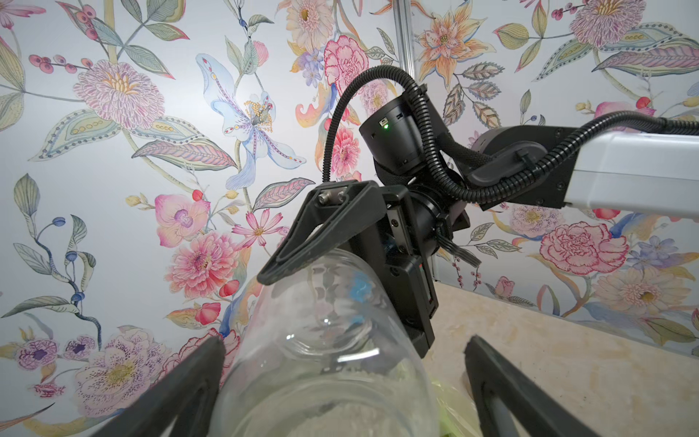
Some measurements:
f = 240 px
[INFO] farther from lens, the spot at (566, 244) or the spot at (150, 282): the spot at (566, 244)
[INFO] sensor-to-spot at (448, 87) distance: 74.2 cm
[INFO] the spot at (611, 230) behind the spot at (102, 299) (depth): 18.7 cm
